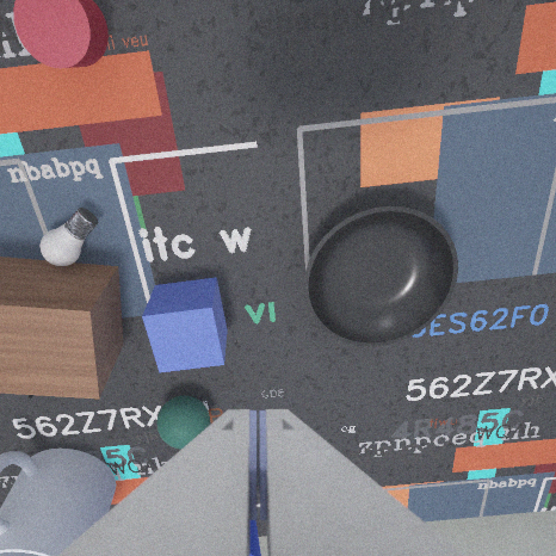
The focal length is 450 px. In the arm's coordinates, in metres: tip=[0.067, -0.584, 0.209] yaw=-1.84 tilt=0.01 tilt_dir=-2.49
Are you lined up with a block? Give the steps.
Block: at (32, 327)
Spot straight below the gripper: (253, 193)
Offset right in the picture ≈ -0.123 m
Offset up in the picture ≈ -0.057 m
Picture right, in the arm's axes = (cos(yaw), sin(yaw)) = (cos(-1.84), sin(-1.84)) = (-0.266, -0.964)
Picture up, in the arm's axes = (-sin(yaw), cos(yaw)) = (0.964, -0.266)
Move = offset right × picture right + offset up × picture up = -0.123 × (-0.266, -0.964) + (-0.057) × (0.964, -0.266) = (-0.022, 0.134) m
Goal = tip + move = (0.067, -0.584) + (-0.022, 0.134) = (0.045, -0.450) m
Length of the move = √((-0.022)² + 0.134²) = 0.136 m
Lined up (within 0.02 m)? 0.136 ≥ 0.02, so no
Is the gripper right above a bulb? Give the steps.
Bulb: at (68, 239)
Spot straight below the gripper: (253, 193)
Offset right in the picture ≈ -0.110 m
Offset up in the picture ≈ -0.021 m
Picture right, in the arm's axes = (cos(yaw), sin(yaw)) = (cos(-1.84), sin(-1.84)) = (-0.266, -0.964)
Picture up, in the arm's axes = (-sin(yaw), cos(yaw)) = (0.964, -0.266)
Move = offset right × picture right + offset up × picture up = -0.110 × (-0.266, -0.964) + (-0.021) × (0.964, -0.266) = (0.009, 0.112) m
Goal = tip + move = (0.067, -0.584) + (0.009, 0.112) = (0.076, -0.472) m
Length of the move = √(0.009² + 0.112²) = 0.112 m
Lined up (within 0.02 m)? 0.112 ≥ 0.02, so no
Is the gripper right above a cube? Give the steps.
Cube: at (186, 325)
Spot straight below the gripper: (253, 193)
Offset right in the picture ≈ -0.042 m
Offset up in the picture ≈ -0.067 m
Picture right, in the arm's axes = (cos(yaw), sin(yaw)) = (cos(-1.84), sin(-1.84)) = (-0.266, -0.964)
Picture up, in the arm's axes = (-sin(yaw), cos(yaw)) = (0.964, -0.266)
Move = offset right × picture right + offset up × picture up = -0.042 × (-0.266, -0.964) + (-0.067) × (0.964, -0.266) = (-0.053, 0.058) m
Goal = tip + move = (0.067, -0.584) + (-0.053, 0.058) = (0.014, -0.526) m
Length of the move = √((-0.053)² + 0.058²) = 0.079 m
Lined up (within 0.02 m)? 0.079 ≥ 0.02, so no
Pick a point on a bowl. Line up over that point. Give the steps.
Bowl: at (381, 276)
Spot straight below the gripper: (253, 193)
Offset right in the picture ≈ 0.085 m
Offset up in the picture ≈ -0.054 m
Picture right, in the arm's axes = (cos(yaw), sin(yaw)) = (cos(-1.84), sin(-1.84)) = (-0.266, -0.964)
Picture up, in the arm's axes = (-sin(yaw), cos(yaw)) = (0.964, -0.266)
Move = offset right × picture right + offset up × picture up = 0.085 × (-0.266, -0.964) + (-0.054) × (0.964, -0.266) = (-0.075, -0.068) m
Goal = tip + move = (0.067, -0.584) + (-0.075, -0.068) = (-0.008, -0.652) m
Length of the move = √((-0.075)² + (-0.068)²) = 0.101 m
Lined up to begin with (within 0.02 m)? 0.101 ≥ 0.02, so no
